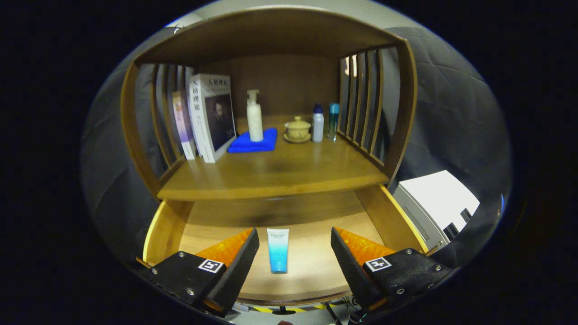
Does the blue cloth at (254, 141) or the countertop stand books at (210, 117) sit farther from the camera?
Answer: That's the blue cloth.
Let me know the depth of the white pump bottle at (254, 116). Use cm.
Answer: Approximately 39.4 cm.
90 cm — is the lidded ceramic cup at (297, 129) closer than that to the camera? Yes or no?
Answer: Yes.
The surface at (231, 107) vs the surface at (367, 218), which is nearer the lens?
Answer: Going with the surface at (367, 218).
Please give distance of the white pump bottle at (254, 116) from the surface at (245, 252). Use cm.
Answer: Just about 39.6 cm.
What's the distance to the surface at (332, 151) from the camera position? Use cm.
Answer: About 40.1 cm.
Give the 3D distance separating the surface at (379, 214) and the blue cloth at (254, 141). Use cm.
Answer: Around 40.2 cm.
